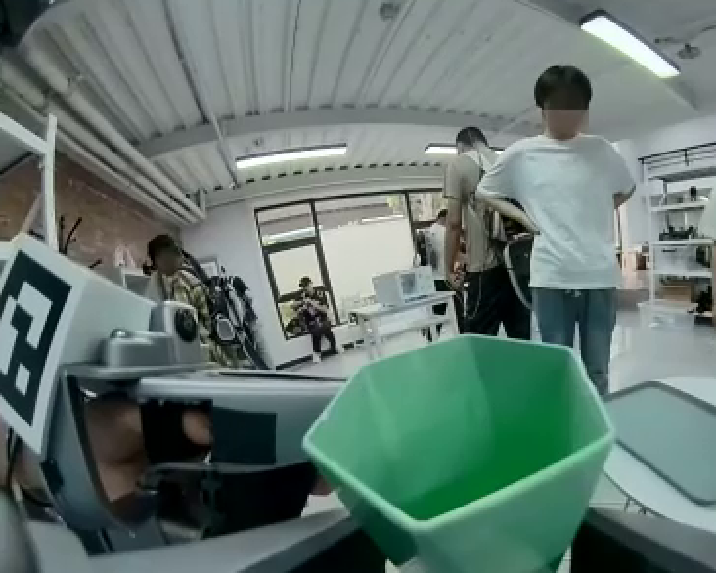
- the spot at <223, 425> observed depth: 10 centimetres
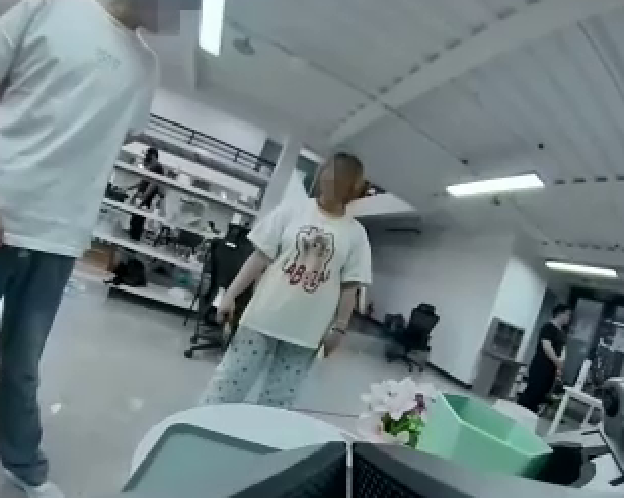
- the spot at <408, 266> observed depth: 547 centimetres
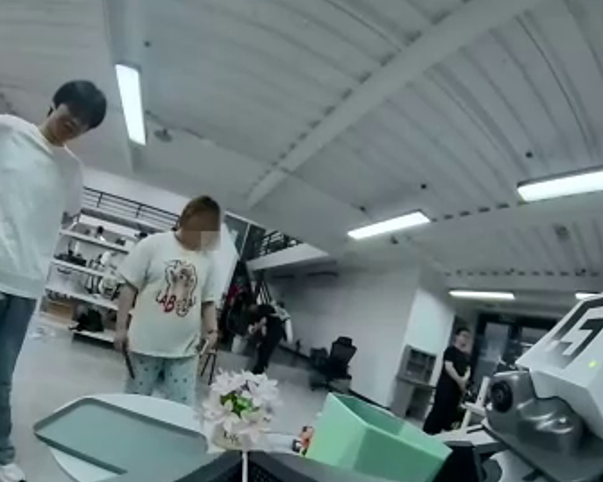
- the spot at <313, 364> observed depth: 487 centimetres
